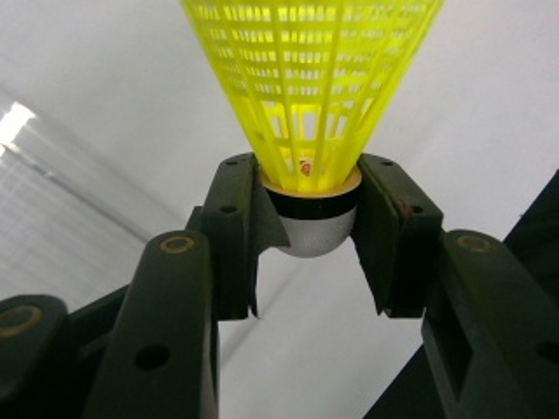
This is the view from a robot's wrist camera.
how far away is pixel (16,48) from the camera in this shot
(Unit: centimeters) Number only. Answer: 17.9
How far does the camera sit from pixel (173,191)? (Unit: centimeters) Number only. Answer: 20.0
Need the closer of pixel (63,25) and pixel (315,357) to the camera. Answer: pixel (63,25)
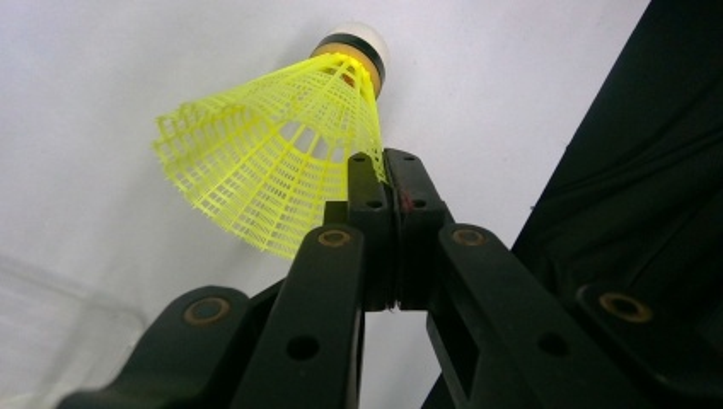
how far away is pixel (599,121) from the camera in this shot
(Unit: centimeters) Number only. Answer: 26.7
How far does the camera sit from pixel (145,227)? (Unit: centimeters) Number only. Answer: 15.0
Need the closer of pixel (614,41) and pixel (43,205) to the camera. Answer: pixel (43,205)
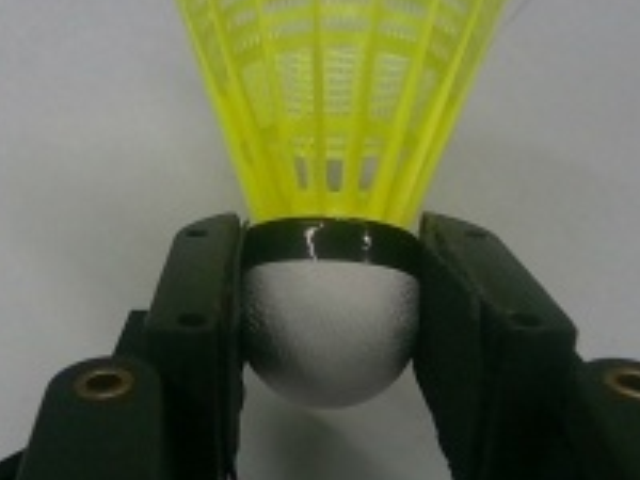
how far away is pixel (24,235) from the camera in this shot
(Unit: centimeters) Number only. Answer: 14.7
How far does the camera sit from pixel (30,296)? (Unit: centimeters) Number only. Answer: 13.8
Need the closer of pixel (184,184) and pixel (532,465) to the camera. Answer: pixel (532,465)
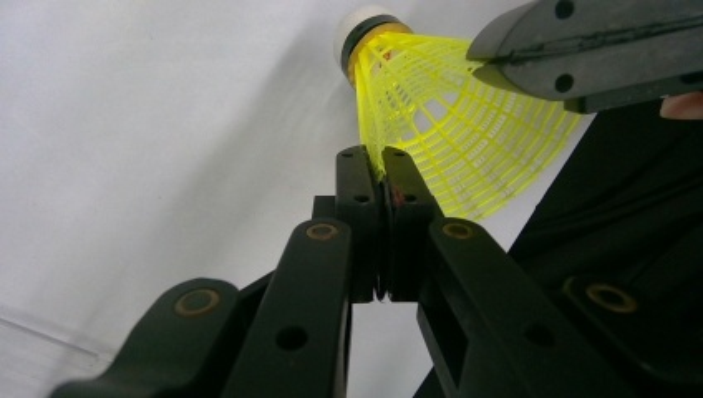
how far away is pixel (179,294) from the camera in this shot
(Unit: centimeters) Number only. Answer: 5.7
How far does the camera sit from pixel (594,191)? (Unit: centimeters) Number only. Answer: 27.6
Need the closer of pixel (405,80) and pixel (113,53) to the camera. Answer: pixel (405,80)
